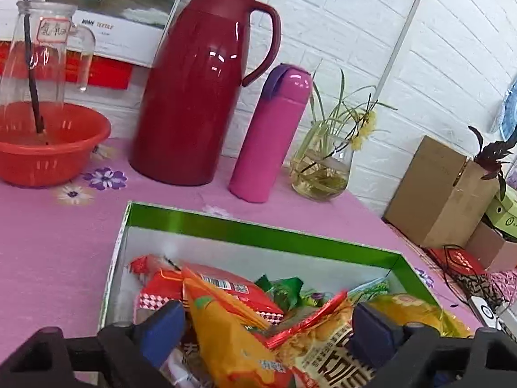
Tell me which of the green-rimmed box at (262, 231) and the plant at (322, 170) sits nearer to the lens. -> Pretty sure it's the green-rimmed box.
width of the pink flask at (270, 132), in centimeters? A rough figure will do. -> Maybe 6 centimeters.
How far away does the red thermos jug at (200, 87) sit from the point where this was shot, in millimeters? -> 396 millimeters, roughly.
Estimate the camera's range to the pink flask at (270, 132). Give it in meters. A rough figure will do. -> Around 0.43 meters.
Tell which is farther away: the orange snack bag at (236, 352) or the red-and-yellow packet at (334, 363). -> The red-and-yellow packet, I'd say.
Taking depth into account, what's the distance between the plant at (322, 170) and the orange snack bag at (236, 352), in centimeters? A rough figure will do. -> About 46 centimeters, straight-line.
